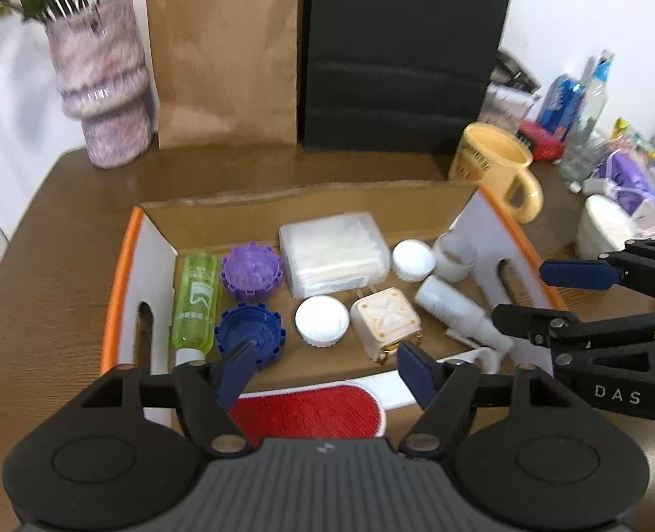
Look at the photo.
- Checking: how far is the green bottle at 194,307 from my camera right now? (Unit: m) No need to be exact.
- About 0.24 metres.
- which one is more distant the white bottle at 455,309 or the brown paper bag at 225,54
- The brown paper bag is the more distant one.
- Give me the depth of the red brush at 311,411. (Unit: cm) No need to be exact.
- About 20 centimetres from the camera.
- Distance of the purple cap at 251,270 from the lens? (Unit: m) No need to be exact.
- Roughly 0.27 metres.
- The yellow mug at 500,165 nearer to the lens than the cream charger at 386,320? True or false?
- false
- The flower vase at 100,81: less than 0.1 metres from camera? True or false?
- false
